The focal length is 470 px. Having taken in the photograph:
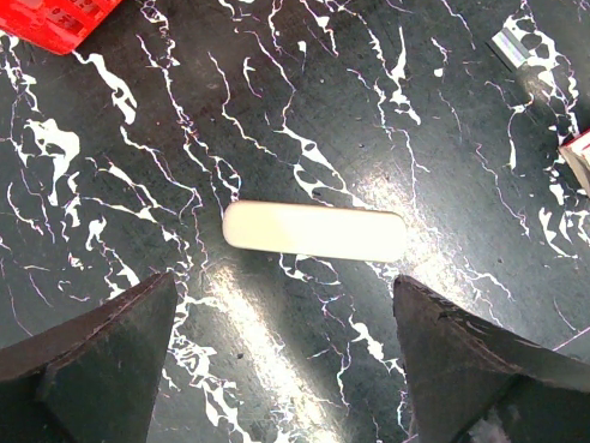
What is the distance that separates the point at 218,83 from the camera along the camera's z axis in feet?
1.004

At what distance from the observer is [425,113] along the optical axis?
0.307m

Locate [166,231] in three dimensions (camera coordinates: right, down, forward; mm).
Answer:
(-85, 6, 307)

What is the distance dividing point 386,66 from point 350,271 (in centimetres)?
13.6

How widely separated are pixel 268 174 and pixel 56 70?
0.156 meters

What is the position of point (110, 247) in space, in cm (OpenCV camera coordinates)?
(-12.2, 1.7, 30.6)

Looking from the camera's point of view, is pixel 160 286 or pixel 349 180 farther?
pixel 349 180

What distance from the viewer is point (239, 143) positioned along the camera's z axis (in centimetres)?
30.6

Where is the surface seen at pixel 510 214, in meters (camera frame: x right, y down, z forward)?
(0.141, -0.005, 0.308)

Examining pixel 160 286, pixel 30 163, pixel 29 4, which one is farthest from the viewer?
pixel 30 163

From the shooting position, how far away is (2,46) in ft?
0.999

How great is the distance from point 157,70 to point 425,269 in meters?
0.219

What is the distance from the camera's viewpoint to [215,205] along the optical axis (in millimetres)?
307

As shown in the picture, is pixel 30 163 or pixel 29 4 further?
pixel 30 163

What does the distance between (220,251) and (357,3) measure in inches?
7.33

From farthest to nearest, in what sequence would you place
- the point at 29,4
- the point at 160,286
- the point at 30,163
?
the point at 30,163 > the point at 29,4 > the point at 160,286

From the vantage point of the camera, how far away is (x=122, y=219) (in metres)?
0.306

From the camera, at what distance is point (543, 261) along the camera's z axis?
30.9 centimetres

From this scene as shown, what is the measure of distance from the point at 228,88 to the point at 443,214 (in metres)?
0.163

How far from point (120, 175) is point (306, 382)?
183 millimetres

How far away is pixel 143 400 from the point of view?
11.9cm

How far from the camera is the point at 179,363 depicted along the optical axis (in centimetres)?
30.8
